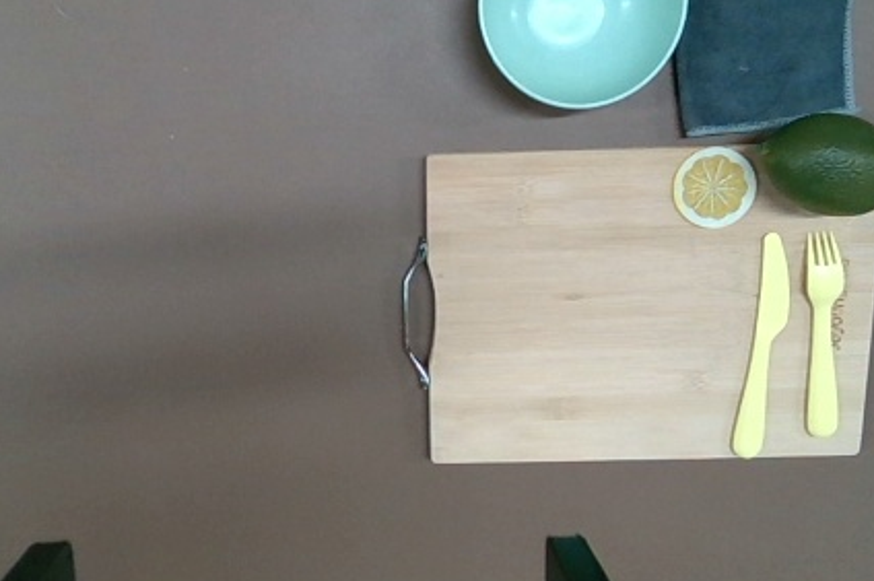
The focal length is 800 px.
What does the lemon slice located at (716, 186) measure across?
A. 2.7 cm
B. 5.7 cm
B.

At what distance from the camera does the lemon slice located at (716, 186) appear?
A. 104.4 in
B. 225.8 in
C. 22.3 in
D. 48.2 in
C.

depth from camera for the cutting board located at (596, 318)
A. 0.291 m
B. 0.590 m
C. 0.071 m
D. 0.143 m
B.

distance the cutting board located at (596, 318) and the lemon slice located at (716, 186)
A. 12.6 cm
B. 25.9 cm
A.

